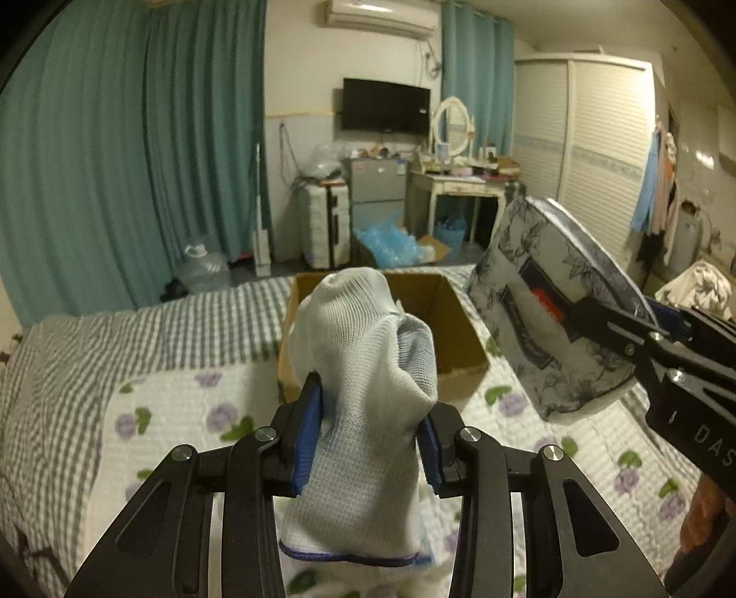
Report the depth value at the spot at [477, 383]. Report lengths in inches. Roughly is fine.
11 in

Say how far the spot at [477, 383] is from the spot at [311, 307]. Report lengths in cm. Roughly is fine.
22 cm

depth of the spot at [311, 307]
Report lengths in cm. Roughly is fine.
12 cm

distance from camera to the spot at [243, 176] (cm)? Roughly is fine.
181 cm

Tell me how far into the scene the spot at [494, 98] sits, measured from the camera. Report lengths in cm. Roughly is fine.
188 cm

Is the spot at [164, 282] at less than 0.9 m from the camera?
nope

